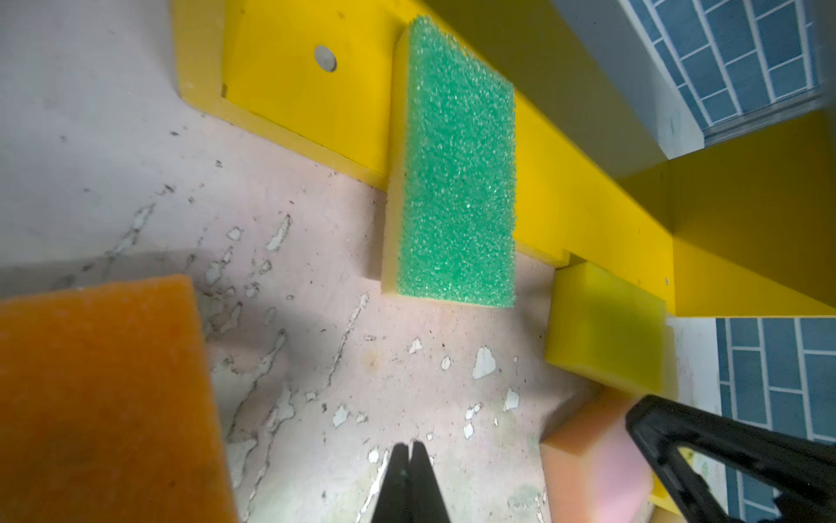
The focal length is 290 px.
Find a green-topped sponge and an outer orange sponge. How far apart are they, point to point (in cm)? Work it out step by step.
Green-topped sponge: at (448, 235), depth ≈ 12.1 cm
Outer orange sponge: at (111, 445), depth ≈ 7.8 cm
Difference across the image ≈ 11.2 cm
Depth difference = 12.1 - 7.8 = 4.3 cm
Distance = sqrt(difference across the image^2 + depth difference^2) = sqrt(11.2^2 + 4.3^2) = 12.0 cm
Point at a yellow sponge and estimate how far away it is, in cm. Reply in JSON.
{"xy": [605, 340], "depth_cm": 20.3}
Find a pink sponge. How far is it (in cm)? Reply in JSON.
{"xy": [596, 469], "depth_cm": 19.5}
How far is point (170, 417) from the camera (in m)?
0.085
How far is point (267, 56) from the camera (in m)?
0.111
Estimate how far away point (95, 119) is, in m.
0.093
